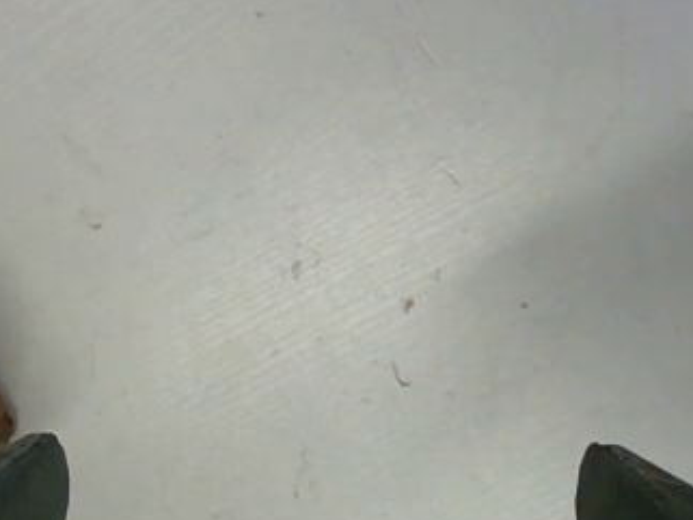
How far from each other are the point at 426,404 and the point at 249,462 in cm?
7.8

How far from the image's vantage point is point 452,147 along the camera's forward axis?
346 mm

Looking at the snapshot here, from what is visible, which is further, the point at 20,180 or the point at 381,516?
the point at 20,180

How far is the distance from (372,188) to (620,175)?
0.089 metres

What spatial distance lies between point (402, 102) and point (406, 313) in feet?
0.256

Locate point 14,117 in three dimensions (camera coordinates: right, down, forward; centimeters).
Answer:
(-13.6, -5.8, 38.8)

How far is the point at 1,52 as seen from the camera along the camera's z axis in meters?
0.387

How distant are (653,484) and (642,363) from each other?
0.229 meters

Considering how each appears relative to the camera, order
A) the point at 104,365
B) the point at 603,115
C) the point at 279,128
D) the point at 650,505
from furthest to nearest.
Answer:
the point at 104,365, the point at 279,128, the point at 603,115, the point at 650,505

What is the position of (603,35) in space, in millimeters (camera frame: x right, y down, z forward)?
(88, -76, 329)

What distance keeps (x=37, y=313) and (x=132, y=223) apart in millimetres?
60

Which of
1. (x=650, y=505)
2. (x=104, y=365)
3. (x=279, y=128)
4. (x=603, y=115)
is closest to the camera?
(x=650, y=505)

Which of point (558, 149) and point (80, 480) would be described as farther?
point (80, 480)

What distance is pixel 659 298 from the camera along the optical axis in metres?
0.332

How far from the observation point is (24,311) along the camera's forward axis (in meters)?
0.396

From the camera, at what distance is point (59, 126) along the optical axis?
15.11 inches

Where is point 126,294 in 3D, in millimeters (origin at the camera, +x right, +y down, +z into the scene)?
(-90, 15, 383)

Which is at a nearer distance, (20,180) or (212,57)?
(212,57)

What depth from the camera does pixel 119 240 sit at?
38.2 cm

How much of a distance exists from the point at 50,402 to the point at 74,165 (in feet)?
0.333

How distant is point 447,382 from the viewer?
13.93 inches

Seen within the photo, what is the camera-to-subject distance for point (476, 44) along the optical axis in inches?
13.40

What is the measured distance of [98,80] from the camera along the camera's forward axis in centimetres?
37.8
